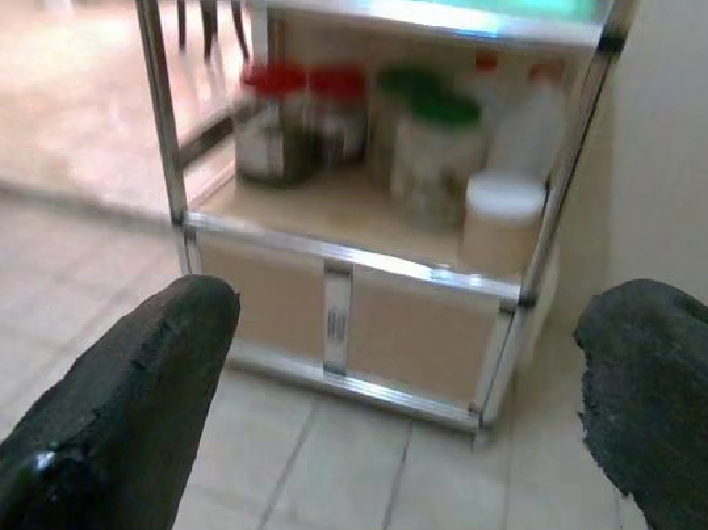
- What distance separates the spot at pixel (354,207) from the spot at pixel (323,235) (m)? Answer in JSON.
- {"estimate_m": 0.093}
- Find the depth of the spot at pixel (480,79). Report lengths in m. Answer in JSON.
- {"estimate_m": 0.867}
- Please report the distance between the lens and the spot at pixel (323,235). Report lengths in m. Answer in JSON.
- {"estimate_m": 0.848}
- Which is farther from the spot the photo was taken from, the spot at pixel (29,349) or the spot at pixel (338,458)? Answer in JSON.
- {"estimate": "spot at pixel (29,349)"}
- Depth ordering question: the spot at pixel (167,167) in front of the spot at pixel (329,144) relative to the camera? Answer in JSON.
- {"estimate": true}
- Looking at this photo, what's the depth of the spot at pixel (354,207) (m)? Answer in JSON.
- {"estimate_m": 0.908}
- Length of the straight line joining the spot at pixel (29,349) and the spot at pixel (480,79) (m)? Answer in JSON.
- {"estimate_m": 1.027}
